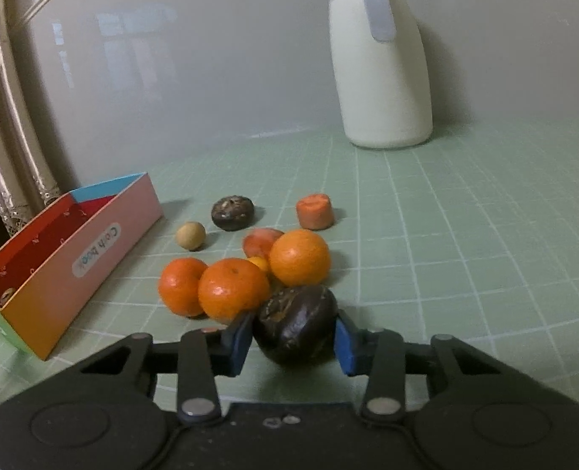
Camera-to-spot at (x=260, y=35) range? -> 0.453 meters
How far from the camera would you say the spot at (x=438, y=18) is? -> 0.371 meters
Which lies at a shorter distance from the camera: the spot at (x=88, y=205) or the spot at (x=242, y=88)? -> The spot at (x=88, y=205)
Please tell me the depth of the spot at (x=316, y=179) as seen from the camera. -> 0.356 meters
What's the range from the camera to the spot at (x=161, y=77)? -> 0.525 meters
